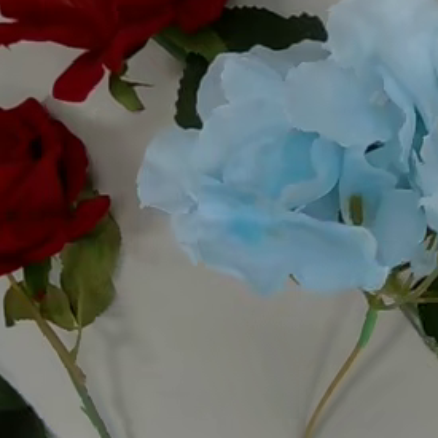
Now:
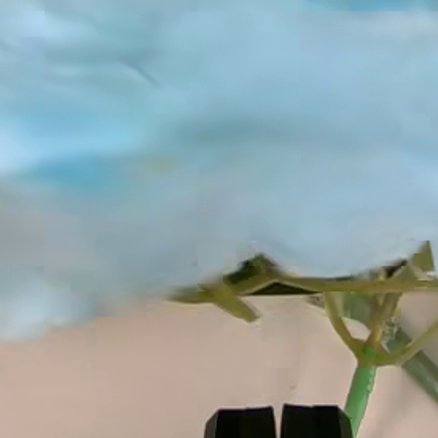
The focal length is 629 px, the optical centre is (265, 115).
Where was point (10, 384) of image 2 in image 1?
[188, 273]
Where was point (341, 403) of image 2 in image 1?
[366, 322]
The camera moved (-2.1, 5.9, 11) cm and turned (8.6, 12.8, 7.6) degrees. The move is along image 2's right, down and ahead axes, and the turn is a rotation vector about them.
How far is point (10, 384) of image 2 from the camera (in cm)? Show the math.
Match in image 1: (188, 273)
Lens distortion: small
Corrected for the turn = (188, 273) rotated by (-8.6, -12.8, -7.6) degrees = (62, 410)
Disparity in x = 62 − 10 = 52 px
Pixels from centre = 62 − 265 = -203 px
Depth = (focal length × move right − pixels from centre × move ahead) / disparity = (629 × (-2.1) − (-203) × 11) / 52 = (-1320.9 − (-2233)) / 52 = 912.1 / 52 = 17.5 cm
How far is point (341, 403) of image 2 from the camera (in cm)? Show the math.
Match in image 1: (366, 322)
Lens distortion: small
Corrected for the turn = (366, 322) rotated by (-8.6, -12.8, -7.6) degrees = (261, 422)
Disparity in x = 261 − 341 = -80 px
Pixels from centre = 261 − 265 = -4 px
Depth = (focal length × move right − pixels from centre × move ahead) / disparity = (629 × (-2.1) − (-4) × 11) / (-80) = (-1320.9 − (-44)) / (-80) = -1276.9 / (-80) = 16.0 cm
